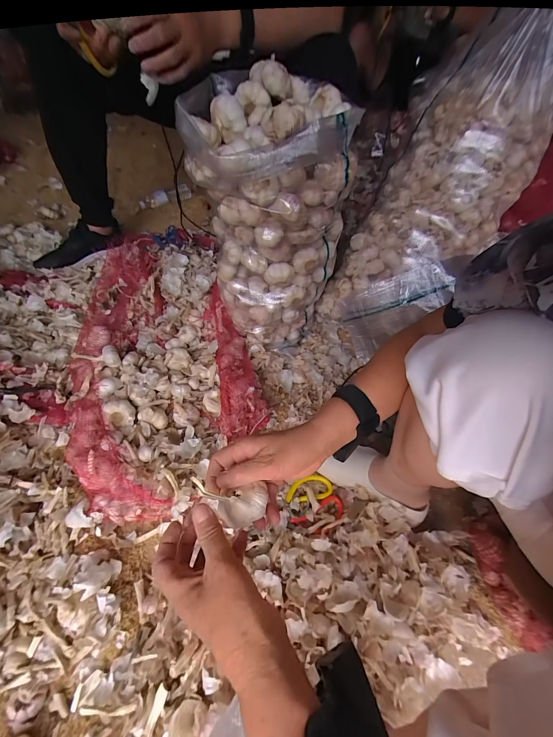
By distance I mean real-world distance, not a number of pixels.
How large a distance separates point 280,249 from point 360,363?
0.372 m

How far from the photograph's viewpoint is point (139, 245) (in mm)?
932

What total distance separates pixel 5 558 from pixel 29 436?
0.242m

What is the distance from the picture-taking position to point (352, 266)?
0.767 meters

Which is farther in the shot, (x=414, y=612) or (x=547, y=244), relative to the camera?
(x=414, y=612)

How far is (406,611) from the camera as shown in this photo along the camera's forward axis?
1.463 feet

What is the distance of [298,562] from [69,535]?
0.392 m

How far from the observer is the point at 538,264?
20.2 centimetres

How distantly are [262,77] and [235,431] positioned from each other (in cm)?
61.8

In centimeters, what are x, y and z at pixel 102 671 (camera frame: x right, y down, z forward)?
(-25.2, 44.0, 42.3)

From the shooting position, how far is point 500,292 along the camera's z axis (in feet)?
0.825

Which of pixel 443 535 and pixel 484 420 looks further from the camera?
pixel 443 535

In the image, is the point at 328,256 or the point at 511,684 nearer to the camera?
the point at 511,684

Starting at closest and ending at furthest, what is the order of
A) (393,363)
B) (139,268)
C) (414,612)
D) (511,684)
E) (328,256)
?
(511,684) < (393,363) < (414,612) < (328,256) < (139,268)

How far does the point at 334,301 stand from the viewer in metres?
0.803

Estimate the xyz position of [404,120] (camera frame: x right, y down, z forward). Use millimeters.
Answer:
(884, -1717, 2016)

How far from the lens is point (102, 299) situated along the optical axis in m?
0.802

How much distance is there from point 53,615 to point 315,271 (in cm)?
76.6

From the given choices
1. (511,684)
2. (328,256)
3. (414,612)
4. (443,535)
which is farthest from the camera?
(328,256)

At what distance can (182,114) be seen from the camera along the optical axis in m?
0.443

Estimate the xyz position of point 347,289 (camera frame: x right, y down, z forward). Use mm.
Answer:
(189, -210, 775)

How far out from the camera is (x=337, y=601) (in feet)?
1.557

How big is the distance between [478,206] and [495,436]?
67.0cm
